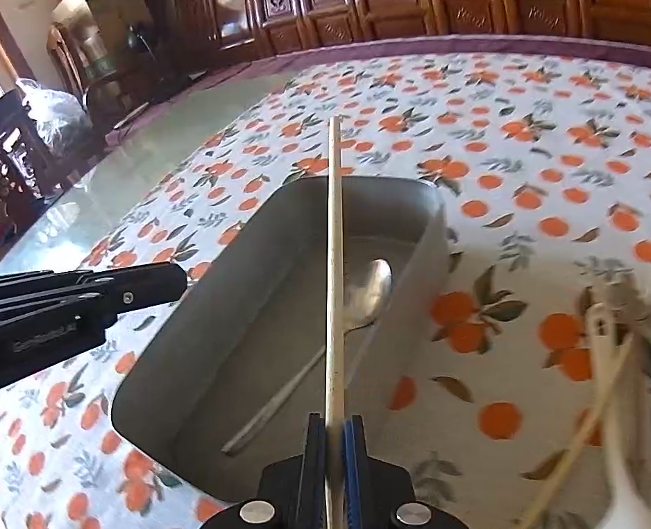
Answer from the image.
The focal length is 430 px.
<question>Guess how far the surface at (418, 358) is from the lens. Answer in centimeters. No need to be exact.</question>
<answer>23 centimetres</answer>
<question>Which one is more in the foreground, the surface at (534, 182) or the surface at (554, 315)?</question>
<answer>The surface at (554, 315)</answer>
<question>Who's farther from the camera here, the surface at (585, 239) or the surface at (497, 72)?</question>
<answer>The surface at (497, 72)</answer>
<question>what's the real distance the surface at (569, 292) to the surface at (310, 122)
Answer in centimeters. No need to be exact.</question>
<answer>40 centimetres</answer>
